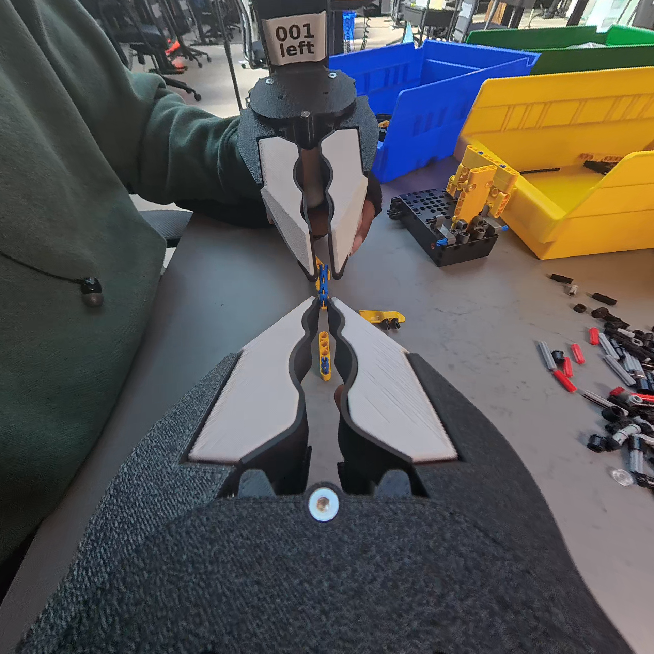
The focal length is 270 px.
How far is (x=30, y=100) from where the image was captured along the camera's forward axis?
0.642 feet

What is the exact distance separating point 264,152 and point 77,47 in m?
0.243

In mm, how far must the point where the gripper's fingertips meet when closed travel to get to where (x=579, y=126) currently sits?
460

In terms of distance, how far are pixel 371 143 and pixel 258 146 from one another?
0.073m

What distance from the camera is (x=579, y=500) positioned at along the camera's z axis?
153 millimetres

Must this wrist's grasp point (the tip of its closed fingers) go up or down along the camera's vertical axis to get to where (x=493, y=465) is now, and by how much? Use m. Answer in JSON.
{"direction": "down", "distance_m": 0.046}

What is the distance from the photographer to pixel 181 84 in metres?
3.014

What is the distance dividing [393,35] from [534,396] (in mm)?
5442

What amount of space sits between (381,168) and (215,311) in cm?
28.1

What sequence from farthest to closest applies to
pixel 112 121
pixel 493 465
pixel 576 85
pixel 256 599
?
pixel 576 85 > pixel 112 121 > pixel 493 465 > pixel 256 599

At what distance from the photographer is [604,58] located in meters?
0.414

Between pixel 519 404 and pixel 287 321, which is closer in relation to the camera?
pixel 287 321

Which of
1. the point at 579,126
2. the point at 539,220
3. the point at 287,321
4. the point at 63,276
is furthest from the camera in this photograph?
the point at 579,126

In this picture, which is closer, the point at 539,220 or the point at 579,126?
the point at 539,220

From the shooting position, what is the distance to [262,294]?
0.260 metres

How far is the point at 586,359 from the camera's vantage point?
0.207m

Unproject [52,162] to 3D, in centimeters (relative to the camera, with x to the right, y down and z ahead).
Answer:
(-19.5, -11.7, 19.5)

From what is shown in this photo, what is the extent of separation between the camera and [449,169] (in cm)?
40.5

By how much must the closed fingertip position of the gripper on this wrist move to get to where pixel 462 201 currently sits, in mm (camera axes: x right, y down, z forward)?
(120, -96, 90)

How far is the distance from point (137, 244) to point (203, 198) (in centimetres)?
12.7

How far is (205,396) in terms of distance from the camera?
7.9 centimetres

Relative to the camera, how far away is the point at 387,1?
4.113 meters

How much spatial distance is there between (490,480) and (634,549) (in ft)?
0.543

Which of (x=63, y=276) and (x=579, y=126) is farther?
(x=579, y=126)

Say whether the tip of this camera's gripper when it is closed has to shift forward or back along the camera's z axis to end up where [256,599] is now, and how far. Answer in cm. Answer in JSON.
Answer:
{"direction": "back", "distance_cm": 11.2}

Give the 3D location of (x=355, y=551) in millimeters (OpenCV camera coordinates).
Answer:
(5, 37, 45)

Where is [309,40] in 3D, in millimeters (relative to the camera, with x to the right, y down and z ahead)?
(-12, -185, 177)
